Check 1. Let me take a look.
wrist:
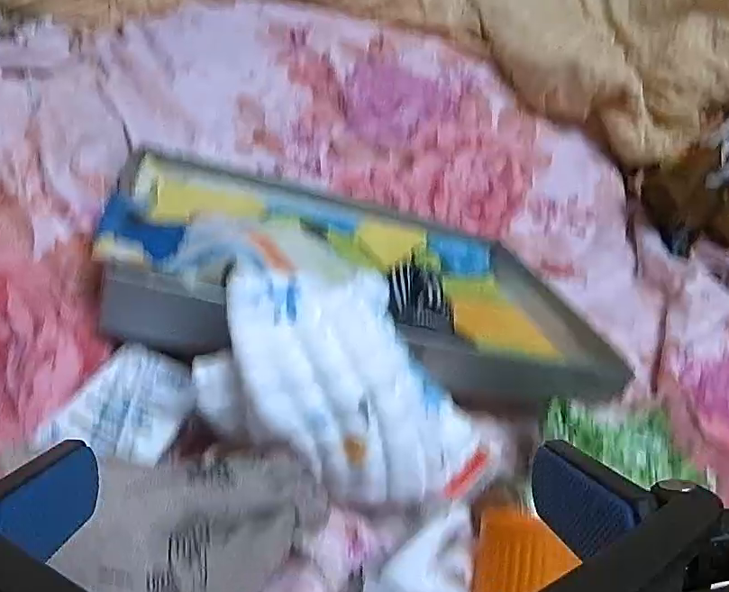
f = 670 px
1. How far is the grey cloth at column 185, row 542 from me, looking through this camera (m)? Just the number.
0.230
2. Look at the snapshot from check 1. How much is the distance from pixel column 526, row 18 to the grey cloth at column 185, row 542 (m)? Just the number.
0.738
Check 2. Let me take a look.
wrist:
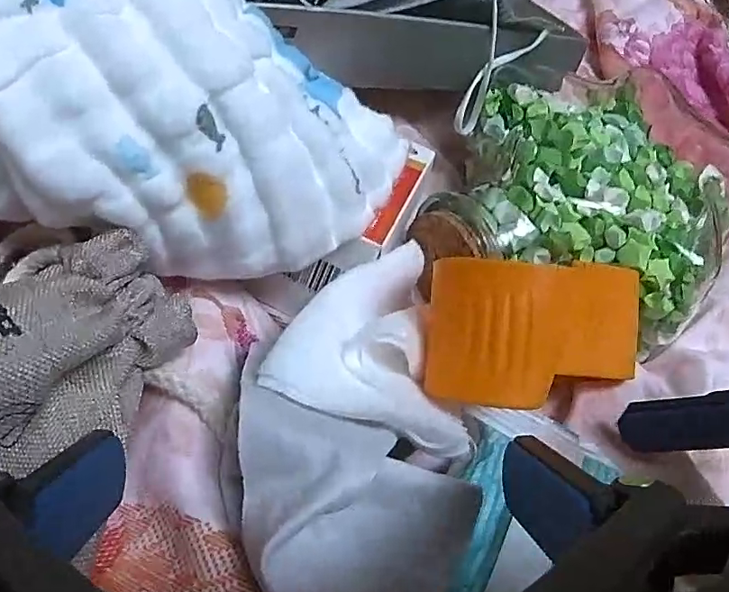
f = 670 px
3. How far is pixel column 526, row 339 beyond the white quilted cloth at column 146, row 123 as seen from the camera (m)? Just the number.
0.024
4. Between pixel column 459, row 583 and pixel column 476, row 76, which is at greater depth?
pixel column 476, row 76
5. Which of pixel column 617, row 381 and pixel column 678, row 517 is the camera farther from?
pixel column 617, row 381
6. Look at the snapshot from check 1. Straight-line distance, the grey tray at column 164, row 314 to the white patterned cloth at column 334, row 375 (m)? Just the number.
0.101
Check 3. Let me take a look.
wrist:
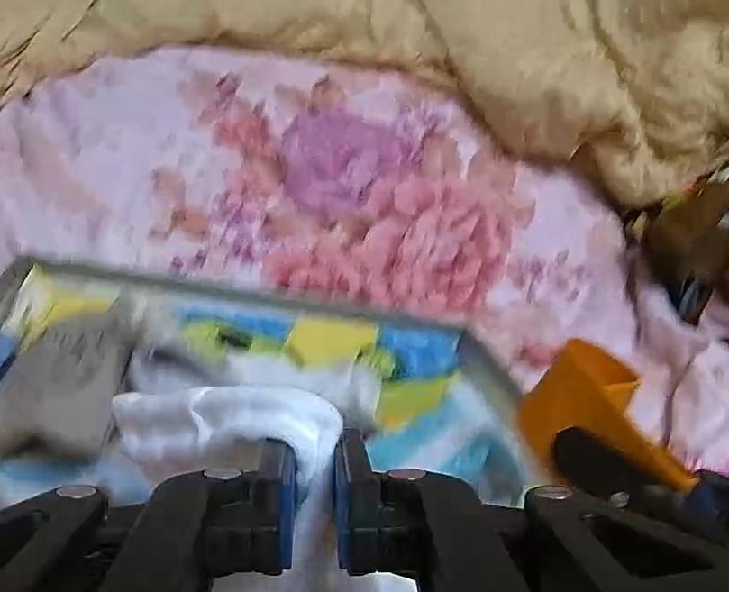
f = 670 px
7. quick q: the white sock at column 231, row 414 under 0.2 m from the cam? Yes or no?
yes
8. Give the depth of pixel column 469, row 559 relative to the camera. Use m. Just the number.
0.078
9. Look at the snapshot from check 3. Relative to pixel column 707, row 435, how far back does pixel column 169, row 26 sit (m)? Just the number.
0.160
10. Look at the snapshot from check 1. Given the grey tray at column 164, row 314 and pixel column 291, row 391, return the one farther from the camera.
grey tray at column 164, row 314
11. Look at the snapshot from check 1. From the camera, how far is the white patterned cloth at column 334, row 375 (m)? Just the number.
0.297
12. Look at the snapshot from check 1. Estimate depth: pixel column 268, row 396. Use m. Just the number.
0.287
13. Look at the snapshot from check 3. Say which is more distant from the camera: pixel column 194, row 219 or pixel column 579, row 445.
pixel column 194, row 219
